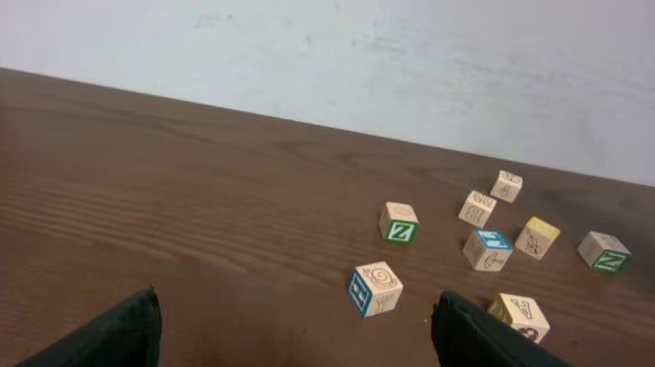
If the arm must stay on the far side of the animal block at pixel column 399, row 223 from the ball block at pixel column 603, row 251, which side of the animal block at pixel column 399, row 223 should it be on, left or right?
left

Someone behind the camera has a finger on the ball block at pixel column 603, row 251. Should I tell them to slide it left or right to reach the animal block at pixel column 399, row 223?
left

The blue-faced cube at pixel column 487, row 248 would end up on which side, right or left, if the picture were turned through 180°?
left

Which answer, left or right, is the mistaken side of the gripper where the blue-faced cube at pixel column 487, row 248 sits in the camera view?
left

